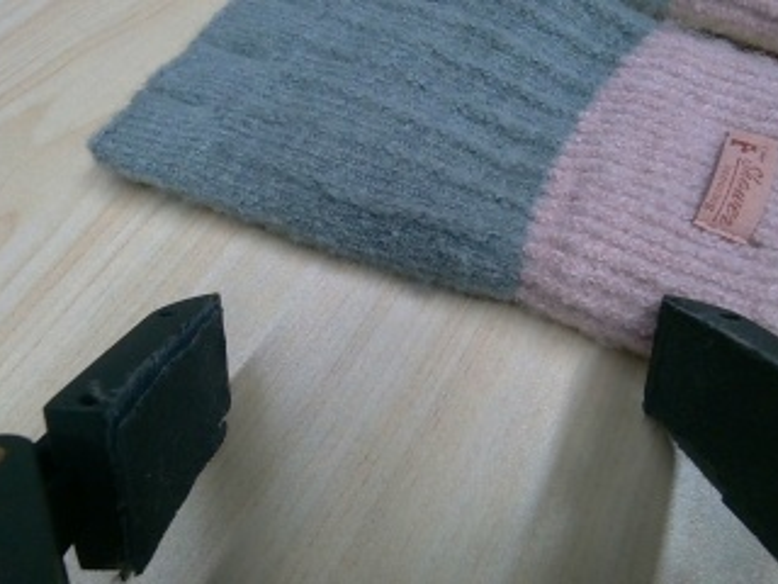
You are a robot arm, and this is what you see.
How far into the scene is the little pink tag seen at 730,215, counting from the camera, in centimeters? 10.9cm, roughly.
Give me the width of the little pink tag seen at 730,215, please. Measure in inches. My estimate is 0.4in.
